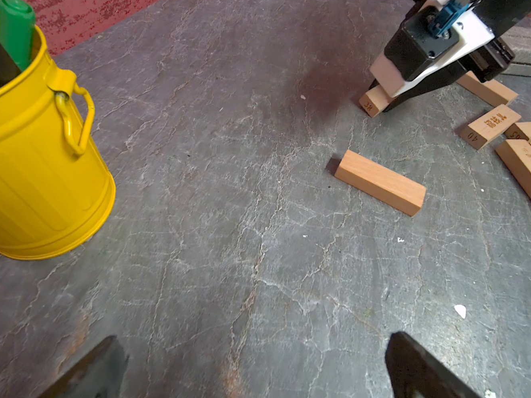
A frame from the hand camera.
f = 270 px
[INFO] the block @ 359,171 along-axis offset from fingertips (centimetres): 16.5
